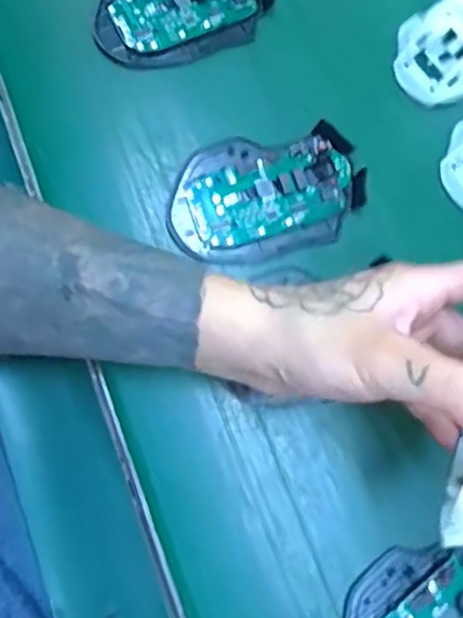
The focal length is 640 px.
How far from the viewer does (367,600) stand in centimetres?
34.8

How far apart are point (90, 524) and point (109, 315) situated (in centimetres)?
12.0

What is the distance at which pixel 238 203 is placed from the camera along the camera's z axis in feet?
1.21

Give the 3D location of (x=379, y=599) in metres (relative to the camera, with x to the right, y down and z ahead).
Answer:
(0.076, 0.141, 0.348)

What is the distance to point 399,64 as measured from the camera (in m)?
0.39

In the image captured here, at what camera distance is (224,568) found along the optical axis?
35.2cm

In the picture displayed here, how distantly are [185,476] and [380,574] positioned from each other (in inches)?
4.38

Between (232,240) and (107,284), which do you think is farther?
(232,240)

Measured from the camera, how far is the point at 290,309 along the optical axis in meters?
0.28

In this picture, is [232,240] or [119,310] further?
[232,240]

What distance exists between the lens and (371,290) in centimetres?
27.7

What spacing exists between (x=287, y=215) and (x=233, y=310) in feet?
0.34

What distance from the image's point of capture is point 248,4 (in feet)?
1.28

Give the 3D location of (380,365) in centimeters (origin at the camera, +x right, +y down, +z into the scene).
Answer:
(5.9, 2.0, 25.3)

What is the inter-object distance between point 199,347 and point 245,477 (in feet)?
0.32

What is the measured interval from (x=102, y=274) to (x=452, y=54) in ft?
0.87

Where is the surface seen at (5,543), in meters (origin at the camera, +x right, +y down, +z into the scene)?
(-0.150, 0.151, 0.475)

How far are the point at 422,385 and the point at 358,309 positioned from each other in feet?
0.14

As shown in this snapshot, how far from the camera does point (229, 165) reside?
0.37 meters

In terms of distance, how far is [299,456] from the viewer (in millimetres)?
360
